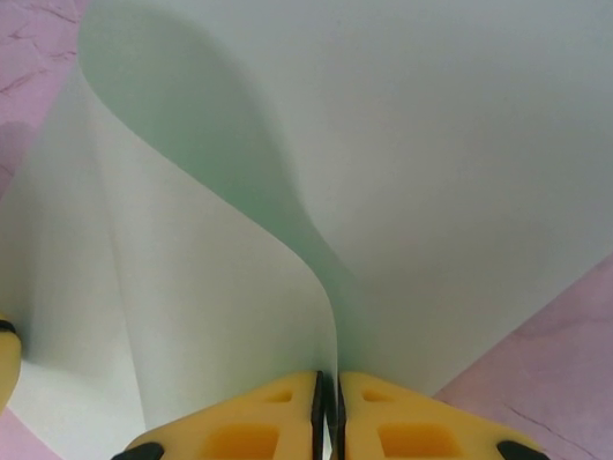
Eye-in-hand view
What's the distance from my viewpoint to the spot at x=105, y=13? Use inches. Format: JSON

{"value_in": 3.5}

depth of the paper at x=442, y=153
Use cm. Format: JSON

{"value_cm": 7.8}

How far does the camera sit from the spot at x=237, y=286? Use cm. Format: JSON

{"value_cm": 9.7}

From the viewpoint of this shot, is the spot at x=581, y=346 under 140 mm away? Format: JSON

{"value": true}

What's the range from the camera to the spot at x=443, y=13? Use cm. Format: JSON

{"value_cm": 7.2}

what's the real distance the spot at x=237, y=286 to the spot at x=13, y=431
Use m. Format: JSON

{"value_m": 0.087}

